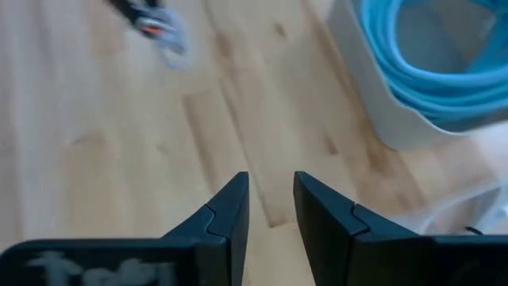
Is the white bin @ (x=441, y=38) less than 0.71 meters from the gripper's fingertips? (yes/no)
Yes
